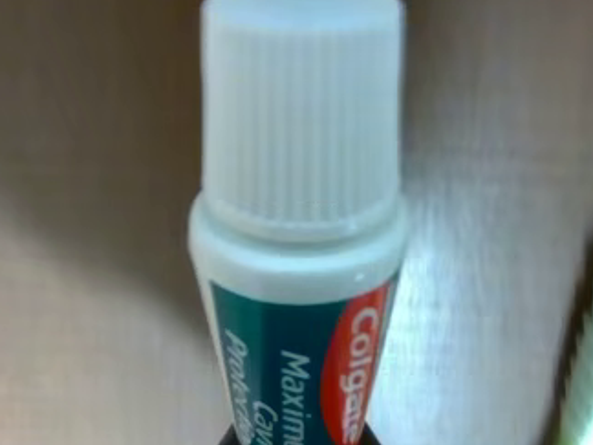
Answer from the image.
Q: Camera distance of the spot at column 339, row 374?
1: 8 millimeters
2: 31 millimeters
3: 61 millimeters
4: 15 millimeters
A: 3
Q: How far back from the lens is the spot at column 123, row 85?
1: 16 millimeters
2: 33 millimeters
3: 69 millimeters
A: 3
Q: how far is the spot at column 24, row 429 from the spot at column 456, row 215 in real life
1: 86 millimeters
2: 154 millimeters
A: 1
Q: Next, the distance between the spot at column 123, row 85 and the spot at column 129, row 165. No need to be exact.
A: 11 millimeters
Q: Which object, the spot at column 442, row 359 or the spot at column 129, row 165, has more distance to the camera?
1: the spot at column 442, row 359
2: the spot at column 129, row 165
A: 1
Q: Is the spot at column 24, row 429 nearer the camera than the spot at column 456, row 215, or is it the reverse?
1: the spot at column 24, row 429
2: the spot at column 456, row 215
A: 2
